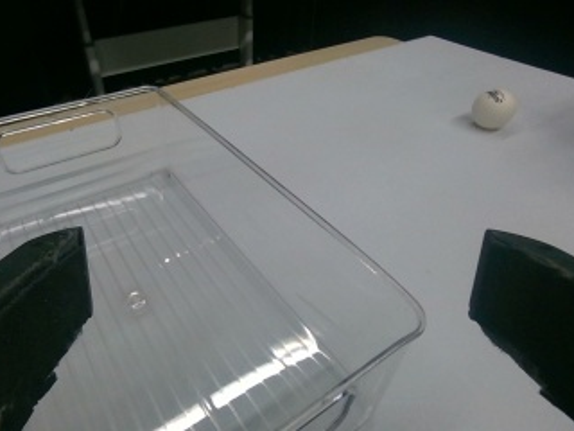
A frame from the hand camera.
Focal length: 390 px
**Question:** Can I get the width of the ball?
**Answer:** about 1.4 inches

**Question:** How much distance separates the camera from the tray?
**Answer:** about 8.9 inches

**Question:** Judging from the image, how far is the ball at column 492, row 108 from the tray at column 243, row 166?
**Answer:** about 12.2 inches

